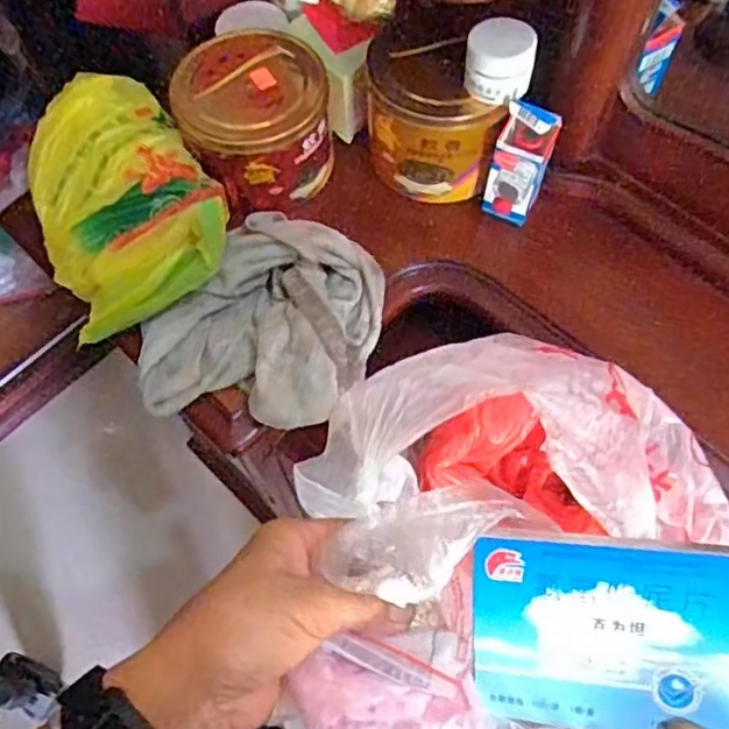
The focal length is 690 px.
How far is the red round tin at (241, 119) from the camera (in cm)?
65.1
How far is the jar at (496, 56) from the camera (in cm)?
56.1
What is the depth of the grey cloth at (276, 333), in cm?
58.6
